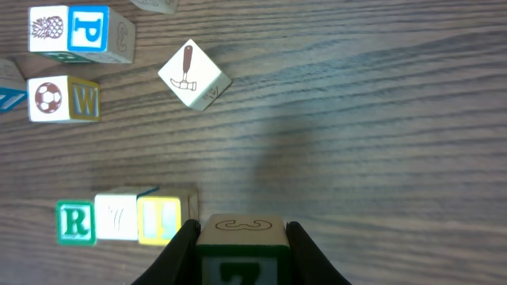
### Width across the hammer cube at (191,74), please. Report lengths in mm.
Approximately 37 mm

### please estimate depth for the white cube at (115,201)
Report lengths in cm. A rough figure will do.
Approximately 17 cm

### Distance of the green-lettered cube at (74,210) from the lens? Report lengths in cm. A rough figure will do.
Approximately 17 cm

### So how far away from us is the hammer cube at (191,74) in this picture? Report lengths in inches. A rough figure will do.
Approximately 6 in

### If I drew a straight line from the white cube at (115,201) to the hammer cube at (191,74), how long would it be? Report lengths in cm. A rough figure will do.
Approximately 10 cm

